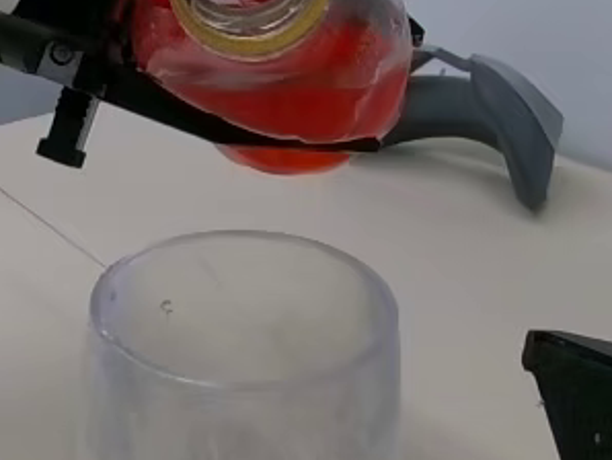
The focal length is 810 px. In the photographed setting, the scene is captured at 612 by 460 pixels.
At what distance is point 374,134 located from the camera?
0.191 metres

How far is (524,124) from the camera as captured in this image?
1.838ft

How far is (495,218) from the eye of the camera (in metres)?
0.578

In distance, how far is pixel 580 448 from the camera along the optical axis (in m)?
0.097

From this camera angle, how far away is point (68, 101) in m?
0.202

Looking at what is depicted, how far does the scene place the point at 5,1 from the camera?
16.5cm

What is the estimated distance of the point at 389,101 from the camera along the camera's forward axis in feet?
0.607

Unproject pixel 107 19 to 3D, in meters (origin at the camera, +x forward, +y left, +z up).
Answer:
(0.182, 0.045, 0.048)

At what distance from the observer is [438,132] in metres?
0.640

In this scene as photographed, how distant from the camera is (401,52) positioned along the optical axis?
0.181m
